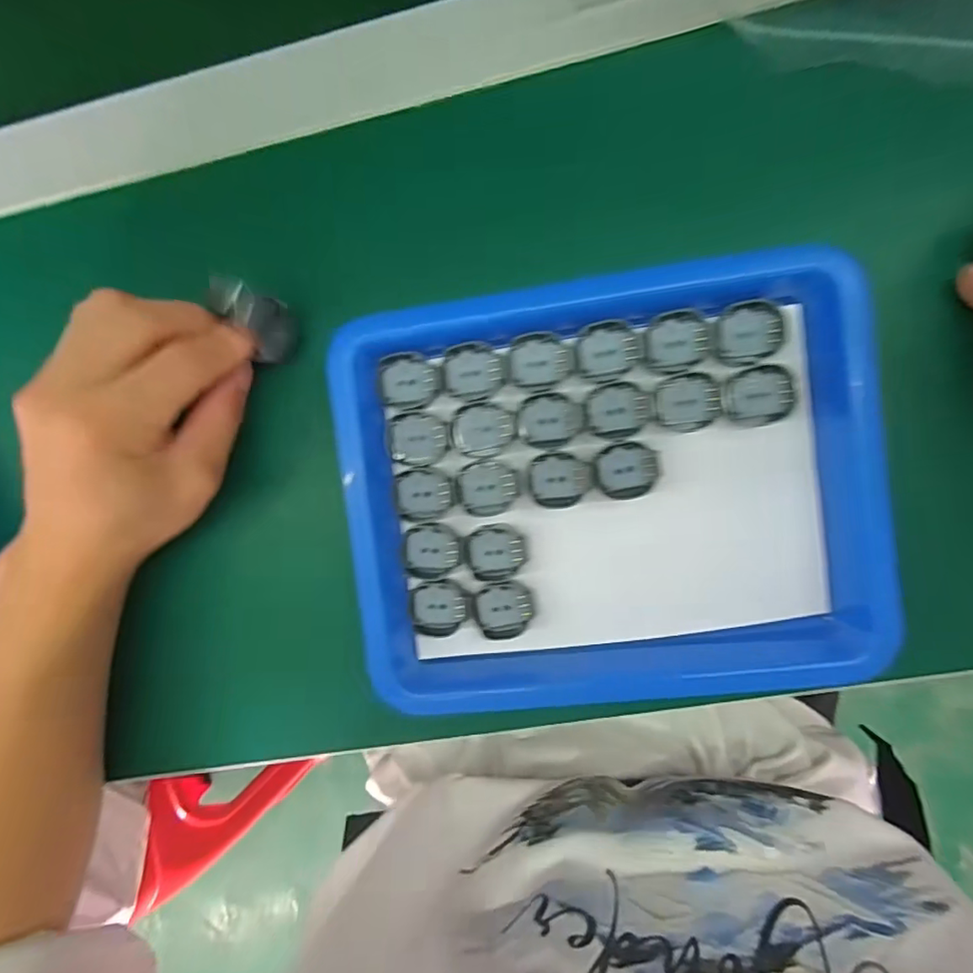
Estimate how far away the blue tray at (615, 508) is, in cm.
24.4
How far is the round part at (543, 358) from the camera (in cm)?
23.9
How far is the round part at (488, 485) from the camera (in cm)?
24.9
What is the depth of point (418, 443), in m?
0.247
